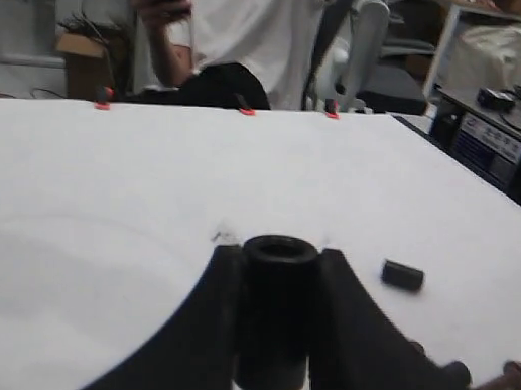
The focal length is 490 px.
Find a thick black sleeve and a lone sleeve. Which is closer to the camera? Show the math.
Thick black sleeve: at (273, 336), depth ≈ 10.5 cm
Lone sleeve: at (402, 275), depth ≈ 41.7 cm
Compare the depths: 10.5 < 41.7
Answer: thick black sleeve
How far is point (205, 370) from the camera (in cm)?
7.2
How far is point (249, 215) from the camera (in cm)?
47.3
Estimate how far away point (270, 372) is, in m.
0.11
